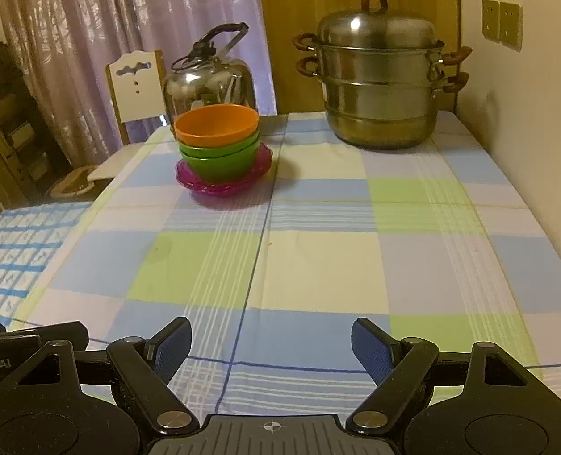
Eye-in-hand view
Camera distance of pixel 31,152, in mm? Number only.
1897
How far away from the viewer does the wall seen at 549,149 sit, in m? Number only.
0.409
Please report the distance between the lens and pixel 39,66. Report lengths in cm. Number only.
165.3
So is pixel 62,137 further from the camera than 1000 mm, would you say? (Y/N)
Y
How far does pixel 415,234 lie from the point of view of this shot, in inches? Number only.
18.5
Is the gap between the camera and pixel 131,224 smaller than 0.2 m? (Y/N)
N
